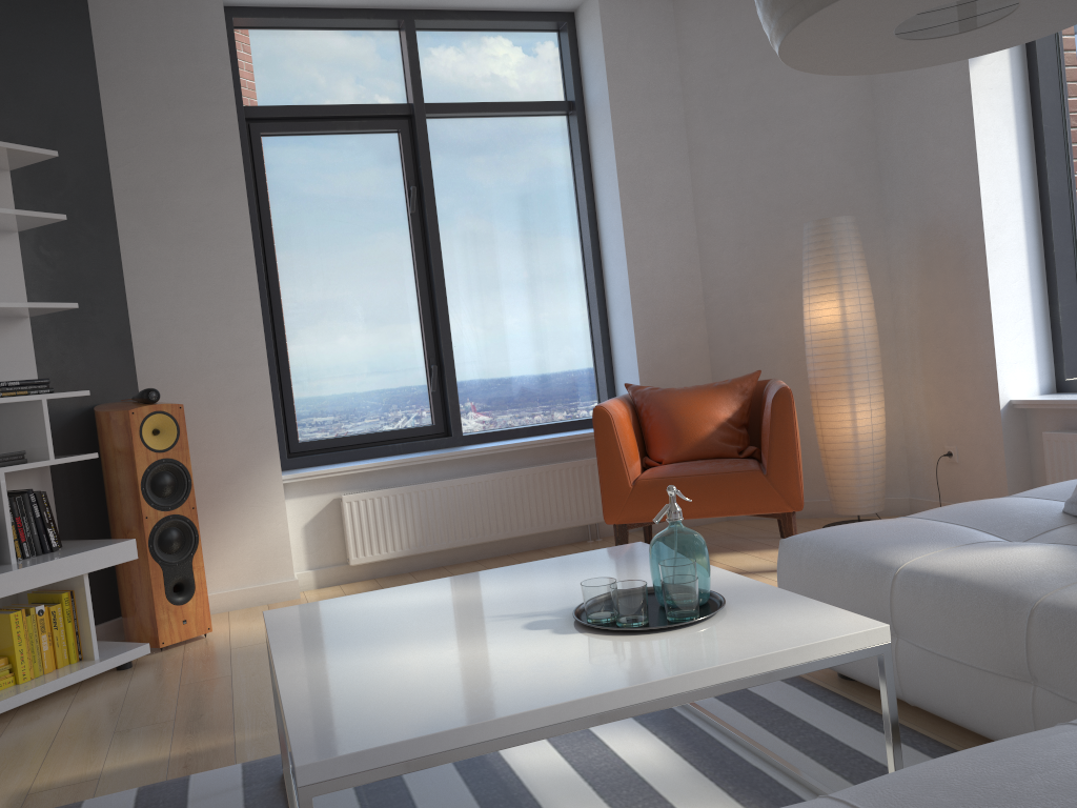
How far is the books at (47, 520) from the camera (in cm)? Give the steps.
Edges: (39, 491), (57, 549)
Real span ≈ 23.5 cm
Span in pixels = √((57 - 39)² + (549 - 491)²) = 61 px
Focal length ≈ 930 px
Distance = focal length × real span / span in pixels = 930 × 23.5 / 61 = 358.3 cm
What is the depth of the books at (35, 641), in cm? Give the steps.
Edges: (26, 604), (48, 672)
Real span ≈ 26.6 cm
Span in pixels = √((48 - 26)² + (672 - 604)²) = 71 px
Distance = focal length × real span / span in pixels = 930 × 26.6 / 71 = 348.4 cm
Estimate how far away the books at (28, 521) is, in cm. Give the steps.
Edges: (21, 489), (41, 554)
Real span ≈ 25.8 cm
Span in pixels = √((41 - 21)² + (554 - 489)²) = 68 px
Distance = focal length × real span / span in pixels = 930 × 25.8 / 68 = 352.9 cm
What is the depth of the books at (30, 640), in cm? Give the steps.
Edges: (10, 607), (42, 675)
Real span ≈ 27.4 cm
Span in pixels = √((42 - 10)² + (675 - 607)²) = 75 px
Distance = focal length × real span / span in pixels = 930 × 27.4 / 75 = 339.8 cm
